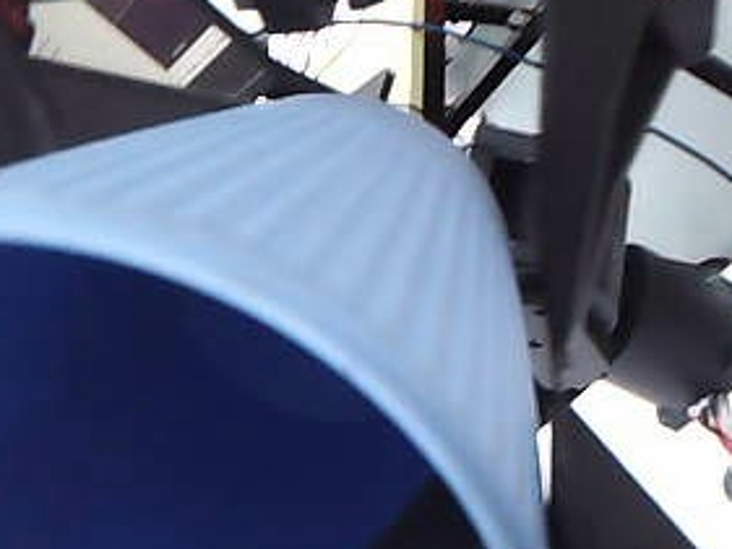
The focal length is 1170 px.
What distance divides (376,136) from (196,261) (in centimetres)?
8.8

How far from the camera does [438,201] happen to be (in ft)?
0.47

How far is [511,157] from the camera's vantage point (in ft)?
1.41

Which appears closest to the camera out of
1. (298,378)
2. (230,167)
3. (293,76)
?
(230,167)

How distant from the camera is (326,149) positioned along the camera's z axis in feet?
0.45

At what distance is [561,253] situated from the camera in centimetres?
20.7

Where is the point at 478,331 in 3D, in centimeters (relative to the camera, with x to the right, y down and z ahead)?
(1.0, 0.5, 10.9)

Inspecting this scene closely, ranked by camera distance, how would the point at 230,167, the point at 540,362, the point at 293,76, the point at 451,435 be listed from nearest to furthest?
the point at 451,435 → the point at 230,167 → the point at 540,362 → the point at 293,76

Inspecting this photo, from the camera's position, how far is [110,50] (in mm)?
778

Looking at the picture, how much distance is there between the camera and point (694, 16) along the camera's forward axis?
0.619ft

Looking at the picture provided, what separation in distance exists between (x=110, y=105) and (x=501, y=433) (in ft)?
0.55

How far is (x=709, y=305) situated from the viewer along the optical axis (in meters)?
0.49

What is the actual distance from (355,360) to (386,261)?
0.02 m

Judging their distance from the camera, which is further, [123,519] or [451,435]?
[123,519]

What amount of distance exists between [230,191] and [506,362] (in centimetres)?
3.0

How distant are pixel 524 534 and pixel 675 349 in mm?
411

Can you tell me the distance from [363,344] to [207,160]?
0.115ft

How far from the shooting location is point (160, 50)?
78.8 centimetres

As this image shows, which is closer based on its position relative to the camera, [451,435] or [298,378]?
[451,435]

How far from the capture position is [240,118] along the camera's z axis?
0.14 meters

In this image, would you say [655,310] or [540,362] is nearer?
[540,362]

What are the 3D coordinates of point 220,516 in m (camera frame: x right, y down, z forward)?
(-0.020, 0.033, 0.172)

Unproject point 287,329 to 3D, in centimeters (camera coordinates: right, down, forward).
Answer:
(-0.5, 0.4, 8.2)
